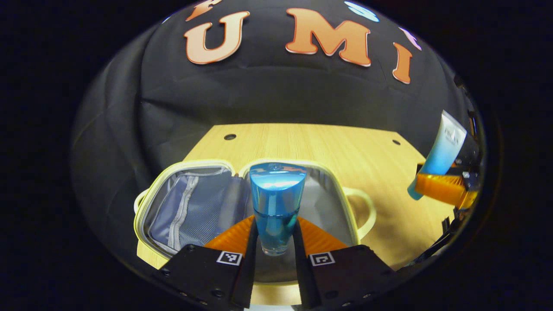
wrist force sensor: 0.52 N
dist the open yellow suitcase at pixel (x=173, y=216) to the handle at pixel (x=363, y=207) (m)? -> 0.476 m.
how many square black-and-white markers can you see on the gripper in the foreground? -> There are two square markers on it.
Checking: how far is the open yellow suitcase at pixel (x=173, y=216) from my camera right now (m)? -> 0.221 m.
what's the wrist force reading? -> The wrist force sensor reads 0.52 N.
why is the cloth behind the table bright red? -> The cloth behind the table is actually black, not red.
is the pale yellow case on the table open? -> Yes, the case is lying open.
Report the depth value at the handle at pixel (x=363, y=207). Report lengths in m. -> 0.300 m.
